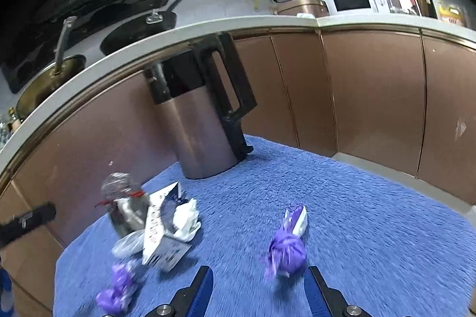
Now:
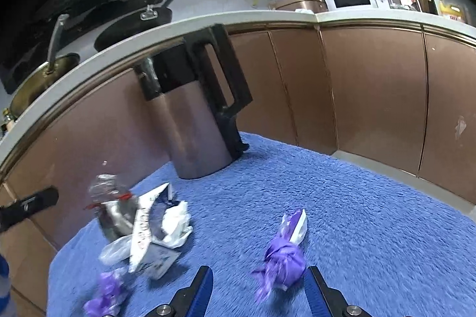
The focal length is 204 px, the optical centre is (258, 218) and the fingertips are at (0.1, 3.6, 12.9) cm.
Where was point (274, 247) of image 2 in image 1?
[277, 239]
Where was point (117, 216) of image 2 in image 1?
[128, 213]
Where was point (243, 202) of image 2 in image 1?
[248, 200]
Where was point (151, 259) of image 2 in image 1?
[163, 251]
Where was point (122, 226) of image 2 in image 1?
[134, 222]
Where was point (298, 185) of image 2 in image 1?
[299, 185]
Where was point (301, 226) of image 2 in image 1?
[301, 221]
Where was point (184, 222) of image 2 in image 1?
[193, 219]
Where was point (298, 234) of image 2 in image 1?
[299, 228]
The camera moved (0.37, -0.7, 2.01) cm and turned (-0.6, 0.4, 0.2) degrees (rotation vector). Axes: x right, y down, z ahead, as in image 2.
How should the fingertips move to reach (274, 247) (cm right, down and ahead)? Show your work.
Match in image 1: (277, 239)
Lens distortion: too large to triangulate
Depth by eye ≈ 16.4 cm
Right of the camera = (x − centre x) × depth ÷ focal length = (274 − 258) × 16.4 ÷ 204 = 1.3 cm
Down from the camera = (y − centre y) × depth ÷ focal length = (247 − 218) × 16.4 ÷ 204 = 2.3 cm
Offset = (right, down, depth) − fingertips = (1.3, 2.3, 16.4) − (0.1, 3.6, 12.9) = (1.2, -1.3, 3.5) cm
Between the fingers? no
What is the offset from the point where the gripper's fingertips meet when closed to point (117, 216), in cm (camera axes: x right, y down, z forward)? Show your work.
Match in image 1: (128, 213)
Lens distortion: too large to triangulate
Depth by eye ≈ 22.5 cm
Right of the camera ≈ -18.9 cm
Down from the camera ≈ -0.3 cm
Offset = (right, down, depth) − fingertips = (-18.9, -0.3, 22.5) − (0.1, 3.6, 12.9) = (-19.0, -3.9, 9.6) cm
Between the fingers? no
